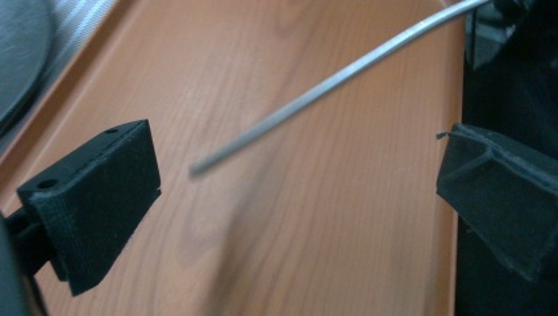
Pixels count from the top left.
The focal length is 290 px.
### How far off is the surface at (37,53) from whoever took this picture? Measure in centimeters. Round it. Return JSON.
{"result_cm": 19}

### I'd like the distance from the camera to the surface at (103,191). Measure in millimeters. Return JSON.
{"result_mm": 64}

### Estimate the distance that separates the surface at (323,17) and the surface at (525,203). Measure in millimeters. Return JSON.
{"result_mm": 215}

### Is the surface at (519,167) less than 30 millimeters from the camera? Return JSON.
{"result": false}

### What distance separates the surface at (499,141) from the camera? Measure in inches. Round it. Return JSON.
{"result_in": 3}

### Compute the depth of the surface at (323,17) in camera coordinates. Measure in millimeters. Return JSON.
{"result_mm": 234}

